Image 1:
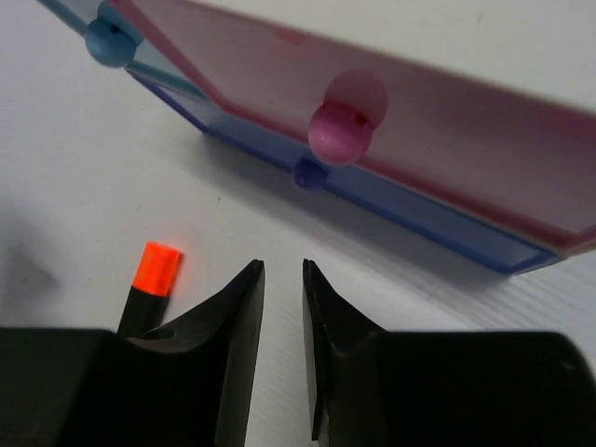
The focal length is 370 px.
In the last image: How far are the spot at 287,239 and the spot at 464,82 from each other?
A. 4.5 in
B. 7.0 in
B. 7.0 in
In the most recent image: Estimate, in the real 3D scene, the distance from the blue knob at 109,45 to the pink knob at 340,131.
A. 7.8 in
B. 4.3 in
B. 4.3 in
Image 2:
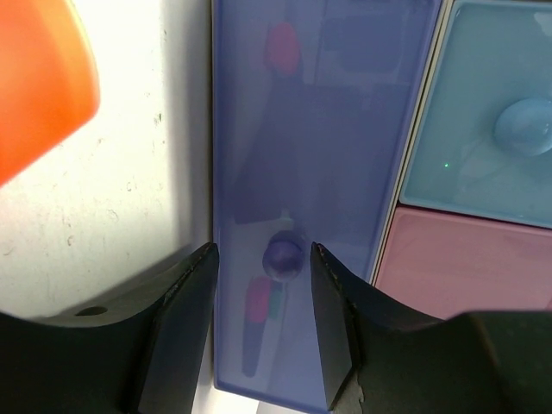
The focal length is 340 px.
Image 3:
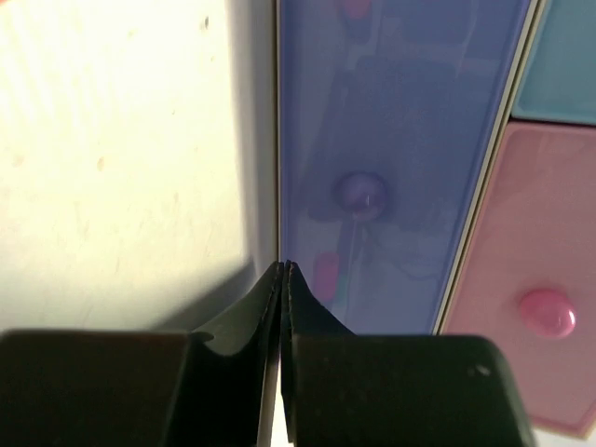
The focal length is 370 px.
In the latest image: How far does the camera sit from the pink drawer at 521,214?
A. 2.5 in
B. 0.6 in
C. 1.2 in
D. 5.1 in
D. 5.1 in
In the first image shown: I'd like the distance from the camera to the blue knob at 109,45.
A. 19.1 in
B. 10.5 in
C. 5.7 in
C. 5.7 in
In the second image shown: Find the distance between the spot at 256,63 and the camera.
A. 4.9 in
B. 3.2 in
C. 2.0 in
A. 4.9 in
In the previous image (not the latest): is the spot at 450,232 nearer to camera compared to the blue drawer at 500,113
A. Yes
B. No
B. No
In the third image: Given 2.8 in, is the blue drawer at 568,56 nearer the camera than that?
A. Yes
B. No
B. No
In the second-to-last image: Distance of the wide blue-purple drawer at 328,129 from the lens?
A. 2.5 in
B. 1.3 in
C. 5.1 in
C. 5.1 in
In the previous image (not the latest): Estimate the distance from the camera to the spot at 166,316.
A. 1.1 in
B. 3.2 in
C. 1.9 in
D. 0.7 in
B. 3.2 in
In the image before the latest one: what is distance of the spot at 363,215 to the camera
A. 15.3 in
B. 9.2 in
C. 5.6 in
C. 5.6 in
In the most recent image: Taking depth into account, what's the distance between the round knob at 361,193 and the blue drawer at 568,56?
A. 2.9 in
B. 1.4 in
A. 2.9 in
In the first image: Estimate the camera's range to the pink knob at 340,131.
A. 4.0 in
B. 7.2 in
A. 4.0 in
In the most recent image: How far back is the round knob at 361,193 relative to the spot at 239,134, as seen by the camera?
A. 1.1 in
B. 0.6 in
A. 1.1 in
